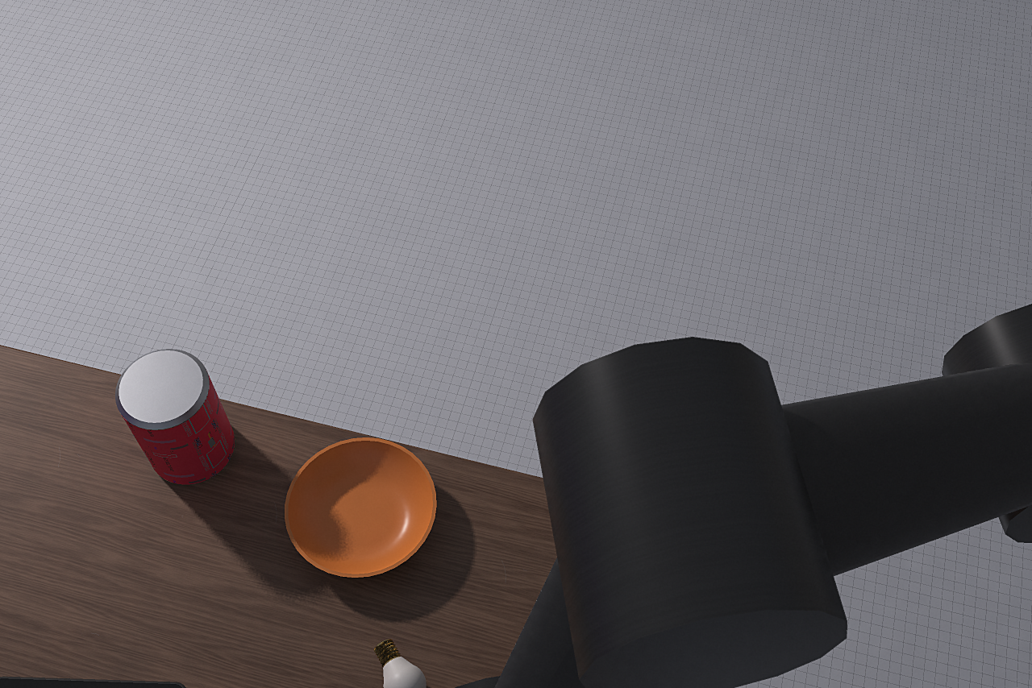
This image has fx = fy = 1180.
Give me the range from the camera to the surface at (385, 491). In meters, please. 1.01
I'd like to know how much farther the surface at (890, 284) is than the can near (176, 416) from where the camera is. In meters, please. 1.19
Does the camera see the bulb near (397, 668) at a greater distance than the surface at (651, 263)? no
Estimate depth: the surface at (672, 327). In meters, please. 2.07
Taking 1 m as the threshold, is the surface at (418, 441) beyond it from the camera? yes
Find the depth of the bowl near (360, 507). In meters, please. 1.00
